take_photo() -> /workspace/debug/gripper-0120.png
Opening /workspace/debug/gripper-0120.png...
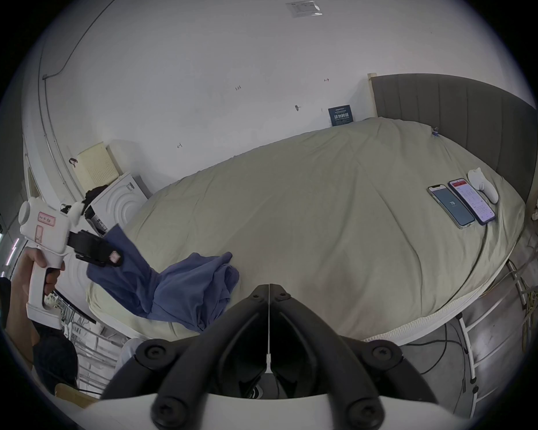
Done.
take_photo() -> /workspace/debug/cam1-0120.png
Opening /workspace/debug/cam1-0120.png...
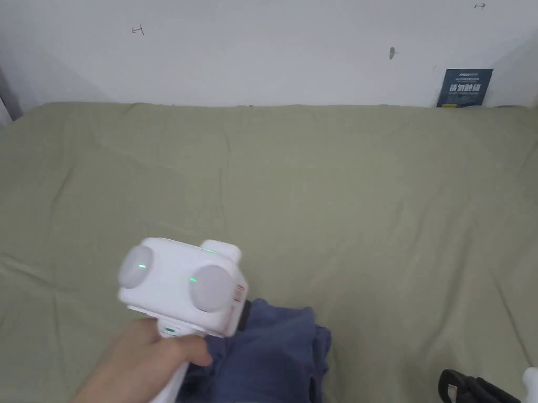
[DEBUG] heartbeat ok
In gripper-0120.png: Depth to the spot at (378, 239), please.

About 9.9 inches.

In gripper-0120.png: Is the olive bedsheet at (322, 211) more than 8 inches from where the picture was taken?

Yes.

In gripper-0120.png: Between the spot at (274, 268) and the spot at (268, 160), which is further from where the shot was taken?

The spot at (268, 160).

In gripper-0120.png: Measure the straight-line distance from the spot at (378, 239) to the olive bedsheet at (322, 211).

About 5.6 inches.

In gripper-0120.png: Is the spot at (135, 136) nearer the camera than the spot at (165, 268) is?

No.

